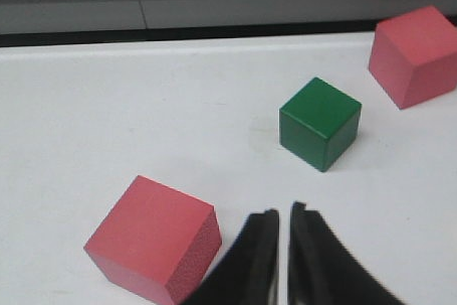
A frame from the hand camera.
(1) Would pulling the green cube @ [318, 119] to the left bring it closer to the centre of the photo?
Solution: yes
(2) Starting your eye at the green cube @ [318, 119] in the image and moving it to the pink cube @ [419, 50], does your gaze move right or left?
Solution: right
